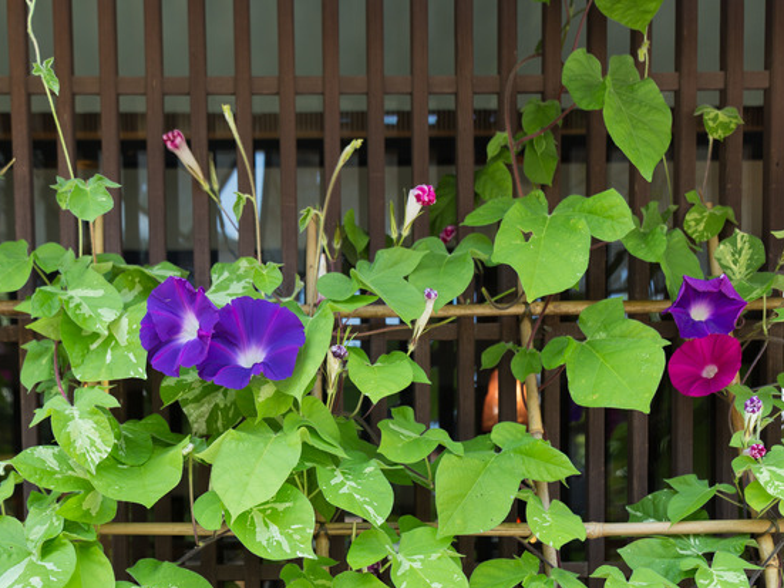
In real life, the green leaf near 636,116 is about 11.4 cm long.
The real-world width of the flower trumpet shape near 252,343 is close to 9.2 cm.
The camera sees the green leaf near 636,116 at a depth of 79.2 cm.
